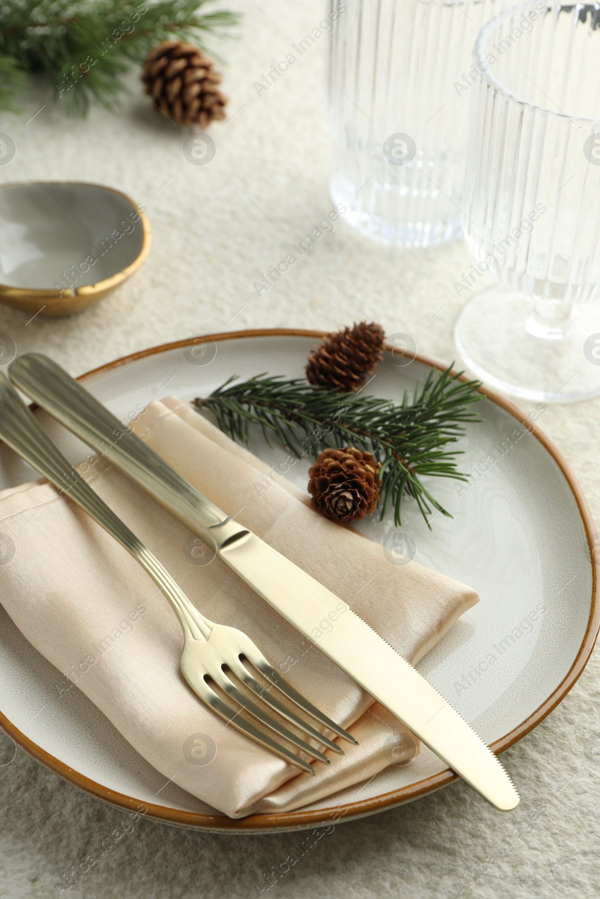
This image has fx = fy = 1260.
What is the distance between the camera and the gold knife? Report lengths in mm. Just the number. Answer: 379
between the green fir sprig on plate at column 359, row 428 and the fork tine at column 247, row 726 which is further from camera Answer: green fir sprig on plate
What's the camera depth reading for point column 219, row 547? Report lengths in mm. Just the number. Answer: 391
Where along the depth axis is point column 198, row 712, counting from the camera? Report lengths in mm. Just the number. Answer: 358
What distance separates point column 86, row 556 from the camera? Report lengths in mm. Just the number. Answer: 393
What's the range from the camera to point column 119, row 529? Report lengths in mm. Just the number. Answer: 398
